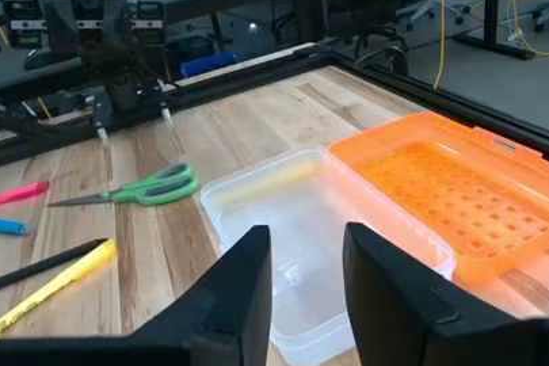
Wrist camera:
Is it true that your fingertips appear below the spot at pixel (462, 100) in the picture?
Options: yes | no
yes
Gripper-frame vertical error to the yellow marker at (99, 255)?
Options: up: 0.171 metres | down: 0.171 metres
down: 0.171 metres
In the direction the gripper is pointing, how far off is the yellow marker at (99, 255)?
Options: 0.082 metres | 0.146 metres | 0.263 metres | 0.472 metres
0.263 metres
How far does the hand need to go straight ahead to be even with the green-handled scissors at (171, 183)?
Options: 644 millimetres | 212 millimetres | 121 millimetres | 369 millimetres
369 millimetres
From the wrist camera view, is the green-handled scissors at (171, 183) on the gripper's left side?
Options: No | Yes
Yes
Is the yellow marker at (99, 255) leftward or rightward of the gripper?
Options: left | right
left
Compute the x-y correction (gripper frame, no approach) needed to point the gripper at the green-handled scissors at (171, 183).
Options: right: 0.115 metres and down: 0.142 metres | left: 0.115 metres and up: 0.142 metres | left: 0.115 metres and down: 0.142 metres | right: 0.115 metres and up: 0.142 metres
left: 0.115 metres and down: 0.142 metres
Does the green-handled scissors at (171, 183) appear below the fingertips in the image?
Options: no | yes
no
